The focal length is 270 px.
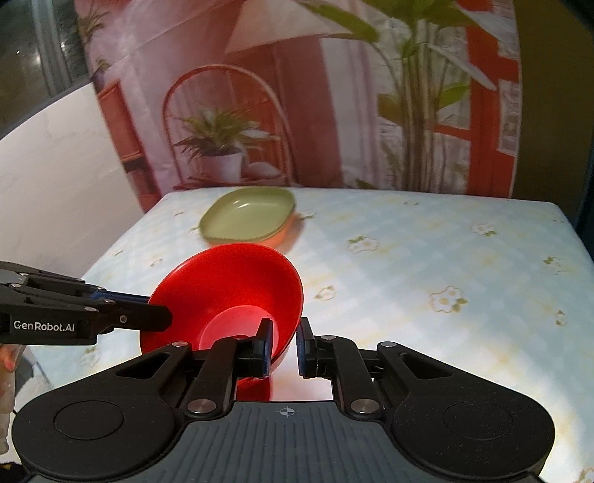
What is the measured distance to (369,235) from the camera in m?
0.39

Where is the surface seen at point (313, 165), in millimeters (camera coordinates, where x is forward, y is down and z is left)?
(614, -218, -66)

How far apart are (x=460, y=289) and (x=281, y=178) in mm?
510

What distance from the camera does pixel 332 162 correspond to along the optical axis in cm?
59.0

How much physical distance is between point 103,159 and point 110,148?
0.178 ft

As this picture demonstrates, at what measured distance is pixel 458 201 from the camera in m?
0.42

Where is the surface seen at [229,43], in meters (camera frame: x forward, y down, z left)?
(0.467, -0.477, 0.122)

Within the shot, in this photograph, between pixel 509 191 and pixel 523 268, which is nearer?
pixel 523 268

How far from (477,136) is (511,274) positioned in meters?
0.29

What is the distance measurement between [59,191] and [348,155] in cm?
107.0

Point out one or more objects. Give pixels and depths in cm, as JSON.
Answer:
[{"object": "bowl", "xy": [229, 294], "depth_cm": 19.9}]

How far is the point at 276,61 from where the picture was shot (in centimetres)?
46.9

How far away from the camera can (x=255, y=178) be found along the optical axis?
2.317ft

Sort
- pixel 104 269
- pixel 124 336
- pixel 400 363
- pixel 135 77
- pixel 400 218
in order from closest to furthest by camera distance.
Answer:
pixel 400 363 → pixel 124 336 → pixel 400 218 → pixel 104 269 → pixel 135 77

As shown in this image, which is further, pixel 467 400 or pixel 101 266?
pixel 101 266

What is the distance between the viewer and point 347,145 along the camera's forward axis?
0.55 metres

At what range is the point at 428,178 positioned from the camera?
501 millimetres

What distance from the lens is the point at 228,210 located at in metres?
0.48
